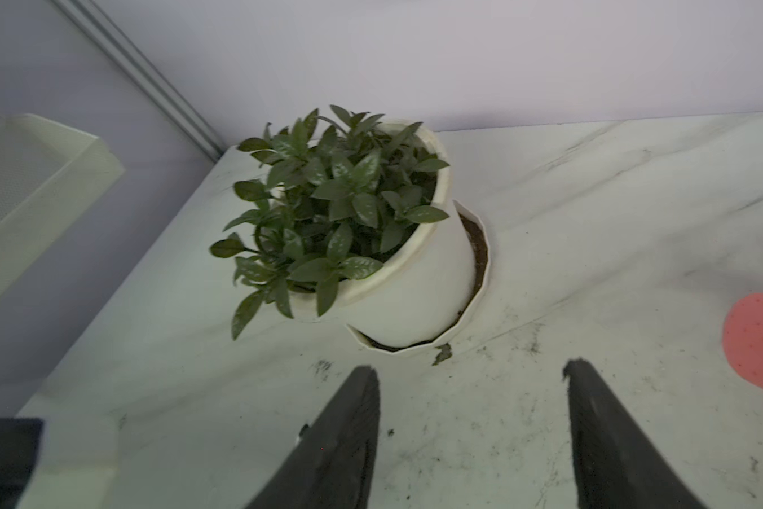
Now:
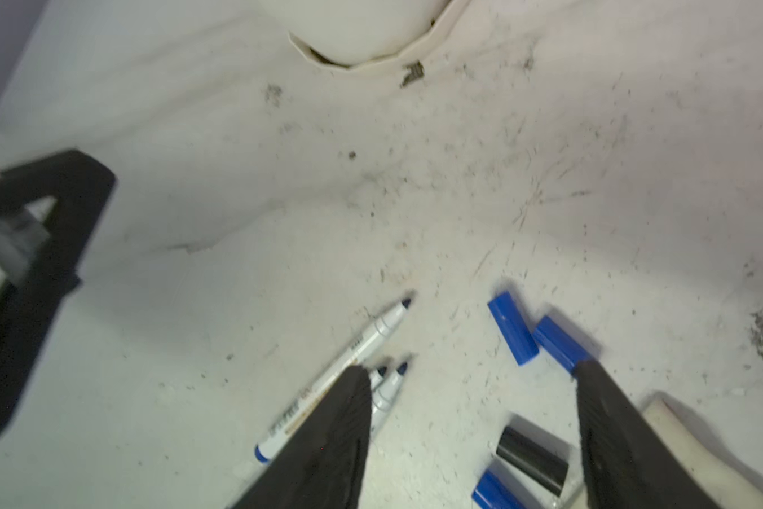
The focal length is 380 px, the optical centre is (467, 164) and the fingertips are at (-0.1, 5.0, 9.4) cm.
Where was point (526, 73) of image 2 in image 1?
[533, 356]
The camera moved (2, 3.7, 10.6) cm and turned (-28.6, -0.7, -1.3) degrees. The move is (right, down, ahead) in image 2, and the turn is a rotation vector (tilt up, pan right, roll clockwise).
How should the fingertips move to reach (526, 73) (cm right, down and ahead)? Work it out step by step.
Same point in image 1: (533, 356)
Lens distortion: small, but non-square pixels can throw off triangulation
Estimated depth ≈ 24.9 cm
Right of the camera ≈ 3.8 cm
Down from the camera ≈ -5.6 cm
From the fingertips = (right, down, depth) − fingertips = (3.8, -5.6, 24.9) − (-0.1, 5.0, 9.4) = (3.9, -10.6, 15.5) cm
Between the fingers? no
